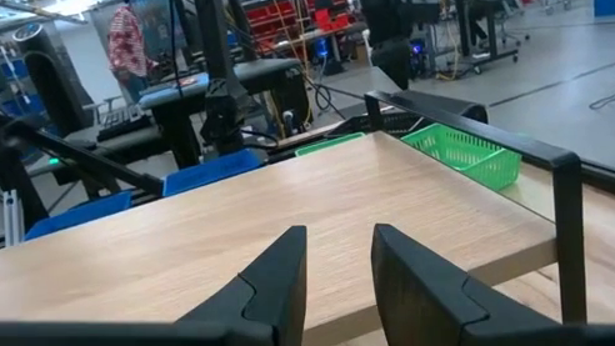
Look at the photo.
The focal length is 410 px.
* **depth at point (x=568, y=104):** 3.232 m.
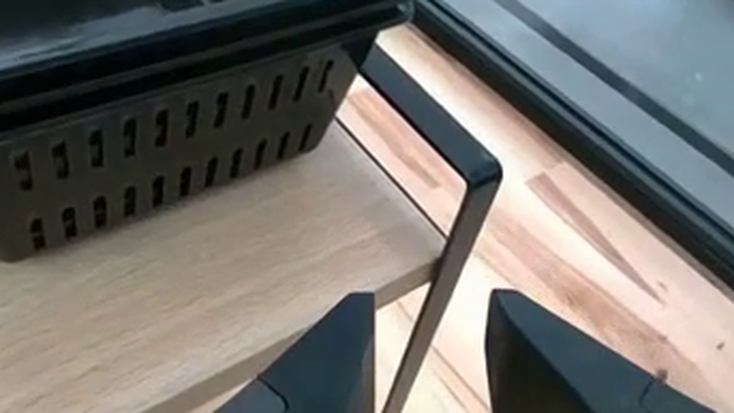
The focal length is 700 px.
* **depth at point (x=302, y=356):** 0.082 m.
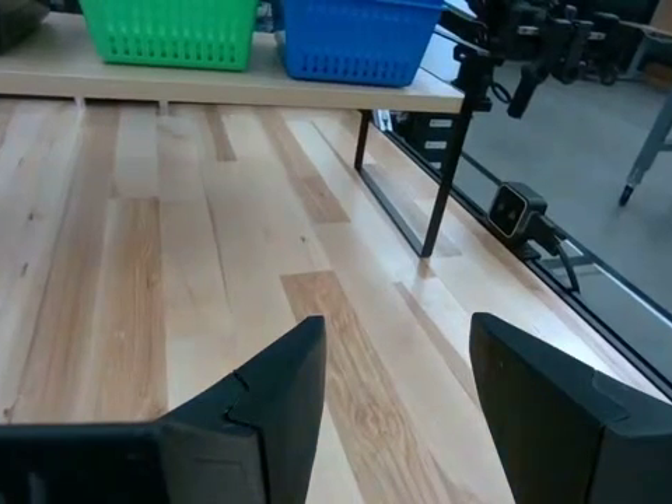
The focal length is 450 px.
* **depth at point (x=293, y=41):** 0.305 m.
